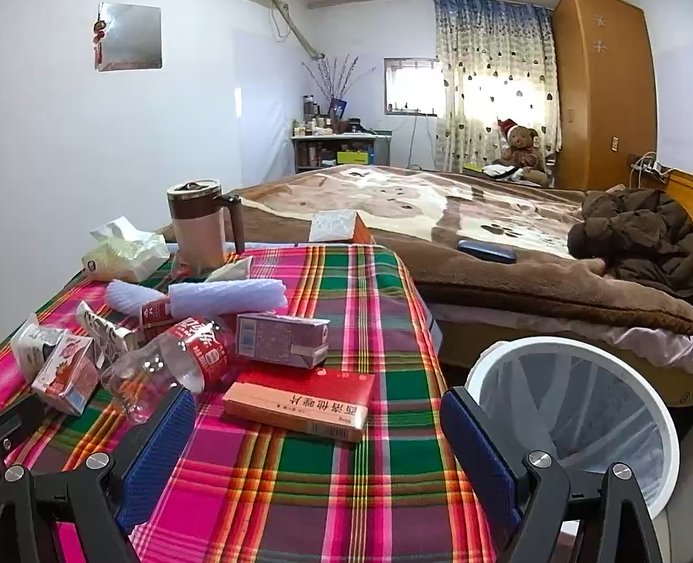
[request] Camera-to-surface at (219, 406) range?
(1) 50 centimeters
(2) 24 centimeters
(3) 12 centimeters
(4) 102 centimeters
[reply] (2) 24 centimeters
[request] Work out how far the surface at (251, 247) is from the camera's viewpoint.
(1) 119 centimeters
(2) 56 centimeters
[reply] (2) 56 centimeters
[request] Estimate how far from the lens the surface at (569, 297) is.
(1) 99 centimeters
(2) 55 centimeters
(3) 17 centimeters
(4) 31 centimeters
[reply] (2) 55 centimeters
